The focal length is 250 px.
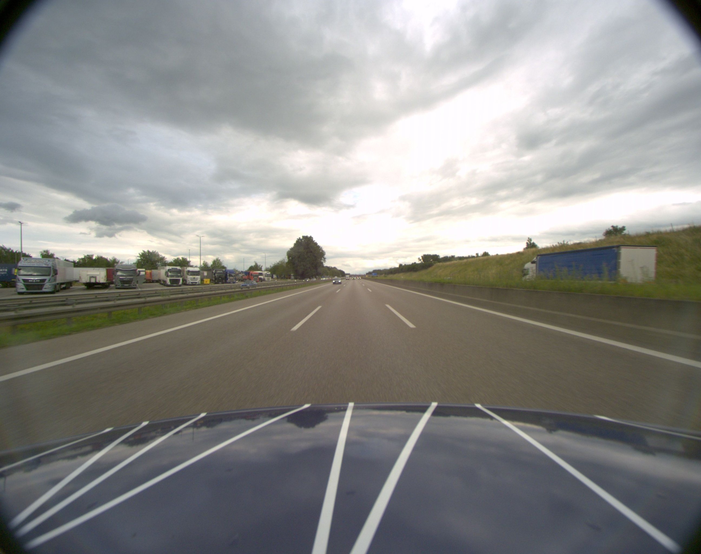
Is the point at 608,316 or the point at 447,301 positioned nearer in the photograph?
the point at 608,316

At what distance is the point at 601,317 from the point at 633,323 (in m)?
0.72

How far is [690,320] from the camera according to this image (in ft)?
14.7

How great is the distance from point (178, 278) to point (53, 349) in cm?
4818

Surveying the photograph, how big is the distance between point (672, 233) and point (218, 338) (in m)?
56.1

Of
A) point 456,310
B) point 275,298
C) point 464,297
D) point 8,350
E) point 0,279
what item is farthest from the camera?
point 0,279

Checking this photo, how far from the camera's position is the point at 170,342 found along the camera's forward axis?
6797 millimetres

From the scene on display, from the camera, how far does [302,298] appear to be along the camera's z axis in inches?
769

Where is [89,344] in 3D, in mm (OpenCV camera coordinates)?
(-7234, 1776, 6789)

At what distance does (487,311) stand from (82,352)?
13156 mm

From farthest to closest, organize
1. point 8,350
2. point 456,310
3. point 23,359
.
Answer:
point 456,310
point 8,350
point 23,359

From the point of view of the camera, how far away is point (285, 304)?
49.9ft

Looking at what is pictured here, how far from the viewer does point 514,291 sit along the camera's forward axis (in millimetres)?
9987

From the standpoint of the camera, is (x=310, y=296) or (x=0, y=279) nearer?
(x=310, y=296)

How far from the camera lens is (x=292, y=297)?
20.4m

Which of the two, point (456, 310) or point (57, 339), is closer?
point (57, 339)

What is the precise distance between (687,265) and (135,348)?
2850cm

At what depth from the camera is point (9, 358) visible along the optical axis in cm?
569

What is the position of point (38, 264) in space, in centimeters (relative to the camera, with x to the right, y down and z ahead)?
(-3341, -165, 2621)

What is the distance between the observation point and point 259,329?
26.7 ft

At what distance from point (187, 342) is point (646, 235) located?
58527mm

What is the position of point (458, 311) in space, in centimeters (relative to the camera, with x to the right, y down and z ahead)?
(469, 139, 1078)

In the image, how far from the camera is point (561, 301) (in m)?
7.23
